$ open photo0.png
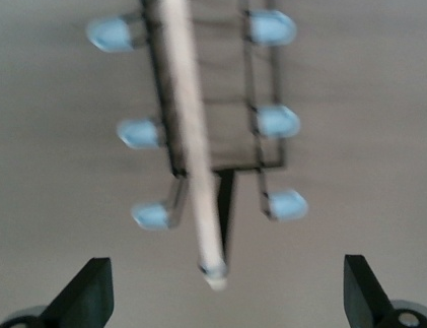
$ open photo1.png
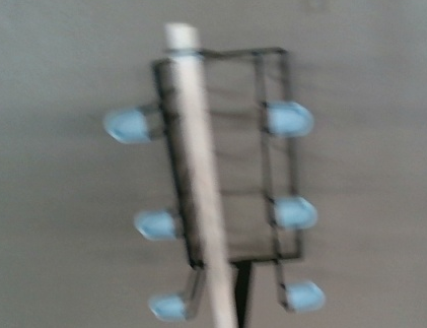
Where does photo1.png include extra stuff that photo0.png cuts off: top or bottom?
Top
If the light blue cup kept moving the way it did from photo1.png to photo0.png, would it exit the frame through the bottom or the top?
The top
